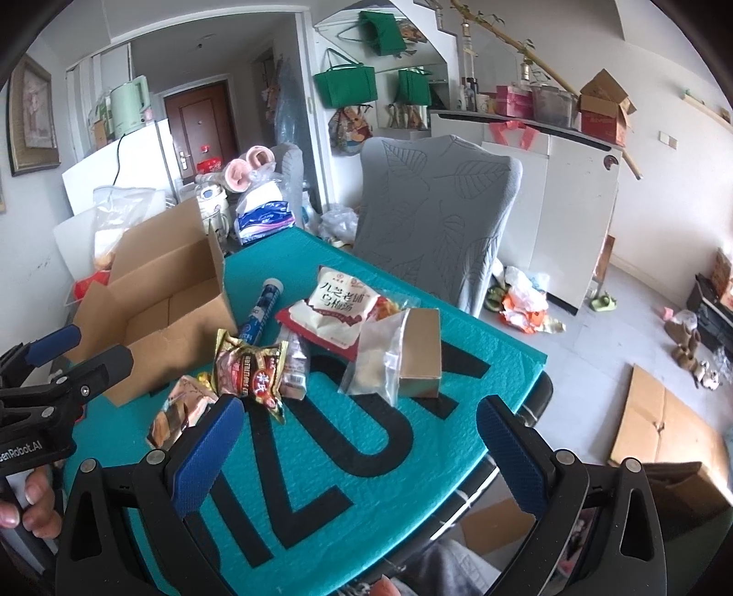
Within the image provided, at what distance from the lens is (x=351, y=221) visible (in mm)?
2016

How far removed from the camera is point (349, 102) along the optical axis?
1621 millimetres

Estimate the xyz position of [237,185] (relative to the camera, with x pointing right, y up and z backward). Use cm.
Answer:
(-32.7, 33.5, -64.1)

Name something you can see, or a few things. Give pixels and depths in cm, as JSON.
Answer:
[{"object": "small brown box", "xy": [422, 353], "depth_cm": 27.3}]

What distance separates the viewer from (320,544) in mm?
168

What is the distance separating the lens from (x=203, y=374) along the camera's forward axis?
0.291 m

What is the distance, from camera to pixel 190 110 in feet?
8.199

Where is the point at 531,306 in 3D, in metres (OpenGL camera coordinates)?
(0.915, 0.038, -1.316)

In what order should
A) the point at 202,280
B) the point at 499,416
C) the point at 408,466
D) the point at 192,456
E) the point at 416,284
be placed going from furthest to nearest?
the point at 416,284
the point at 202,280
the point at 408,466
the point at 499,416
the point at 192,456

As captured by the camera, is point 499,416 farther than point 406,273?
No

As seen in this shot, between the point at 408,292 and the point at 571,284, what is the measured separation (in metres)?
1.424

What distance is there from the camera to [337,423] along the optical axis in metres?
0.261

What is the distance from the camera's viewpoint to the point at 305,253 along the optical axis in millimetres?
536

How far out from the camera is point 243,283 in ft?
1.566

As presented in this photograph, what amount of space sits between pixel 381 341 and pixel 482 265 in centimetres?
33.0

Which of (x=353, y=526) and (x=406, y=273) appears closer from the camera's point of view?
(x=353, y=526)

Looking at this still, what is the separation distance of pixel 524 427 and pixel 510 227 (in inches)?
63.86

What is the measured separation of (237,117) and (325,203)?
2.239 m
